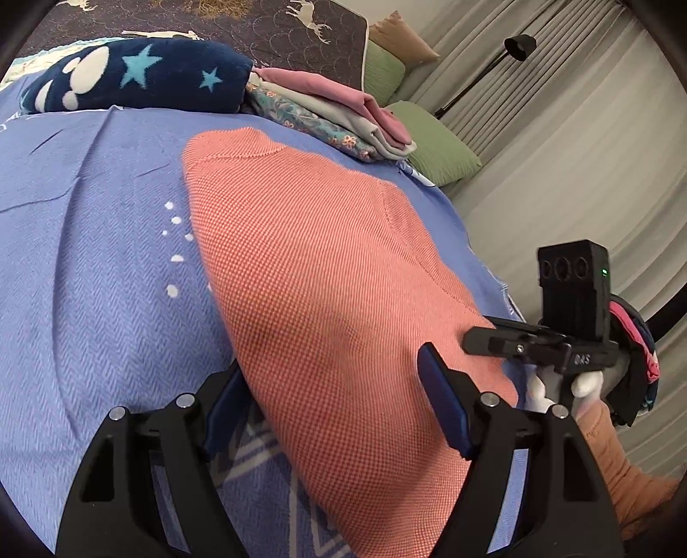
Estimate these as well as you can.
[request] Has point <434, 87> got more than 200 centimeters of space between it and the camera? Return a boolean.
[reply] False
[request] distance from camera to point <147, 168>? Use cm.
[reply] 12.4 centimeters.
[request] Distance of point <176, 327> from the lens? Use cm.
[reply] 9.1 centimeters.
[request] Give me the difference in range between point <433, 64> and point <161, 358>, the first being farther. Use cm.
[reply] 100.9 centimeters.
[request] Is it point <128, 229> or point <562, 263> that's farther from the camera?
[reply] Point <562, 263>.
